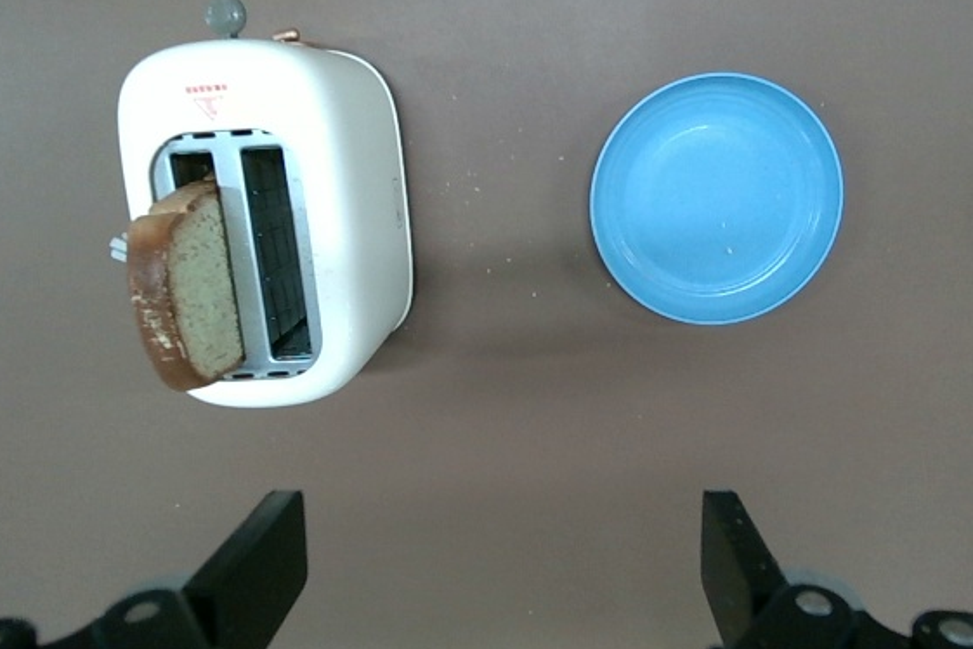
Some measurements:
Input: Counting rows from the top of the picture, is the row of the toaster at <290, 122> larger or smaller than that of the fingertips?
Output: smaller
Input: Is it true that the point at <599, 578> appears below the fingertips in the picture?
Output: yes
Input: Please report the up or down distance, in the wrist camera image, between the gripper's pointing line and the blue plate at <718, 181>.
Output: up: 8 centimetres
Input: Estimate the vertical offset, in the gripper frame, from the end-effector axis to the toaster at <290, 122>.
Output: up: 12 centimetres
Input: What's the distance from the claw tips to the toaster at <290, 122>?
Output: 29 centimetres
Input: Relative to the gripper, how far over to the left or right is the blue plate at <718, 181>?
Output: right: 15 centimetres
